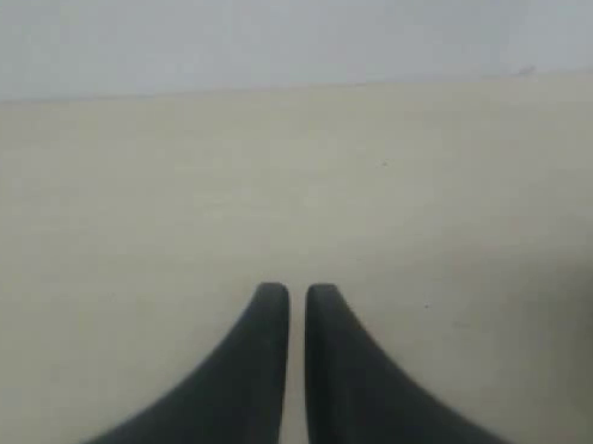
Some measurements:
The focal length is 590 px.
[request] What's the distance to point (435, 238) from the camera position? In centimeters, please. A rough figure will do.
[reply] around 44 centimeters
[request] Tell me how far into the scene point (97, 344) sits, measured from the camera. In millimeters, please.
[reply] around 359 millimeters
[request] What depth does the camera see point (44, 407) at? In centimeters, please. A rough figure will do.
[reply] around 32 centimeters
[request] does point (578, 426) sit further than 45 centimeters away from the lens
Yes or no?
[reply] no
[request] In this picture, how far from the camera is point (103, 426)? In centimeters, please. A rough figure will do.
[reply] around 31 centimeters
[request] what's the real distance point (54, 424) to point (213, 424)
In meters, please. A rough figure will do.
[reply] around 0.28 meters
